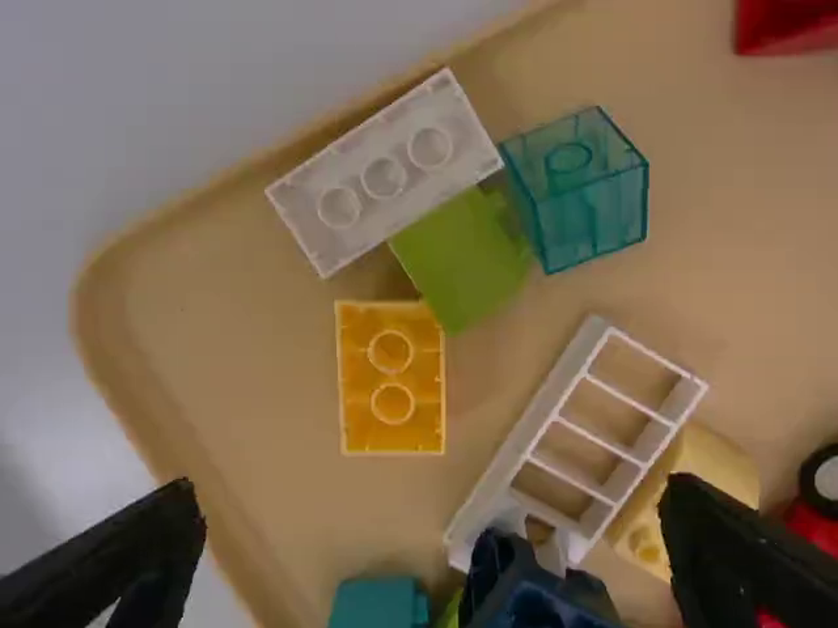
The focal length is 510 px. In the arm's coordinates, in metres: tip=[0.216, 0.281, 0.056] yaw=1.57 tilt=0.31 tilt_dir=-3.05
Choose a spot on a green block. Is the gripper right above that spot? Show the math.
Green block: pixel (458, 262)
Going straight down, the gripper lands at: (438, 400)
Error right in the image ≈ 0.006 m
Error up in the image ≈ 0.043 m
Image right, in the arm's axes = (cos(yaw), sin(yaw)) = (cos(1.57), sin(1.57)) = (0.001, 1.000)
Image up, in the arm's axes = (-sin(yaw), cos(yaw)) = (-1.000, 0.001)
Move = error right × image right + error up × image up = 0.006 × (0.001, 1.000) + 0.043 × (-1.000, 0.001) = (-0.043, 0.006) m
Goal = tip + move = (0.216, 0.281) + (-0.043, 0.006) = (0.173, 0.287) m
Distance to move = √((-0.043)² + 0.006²) = 0.043 m
Lined up (within 0.02 m)? 0.043 ≥ 0.02, so no
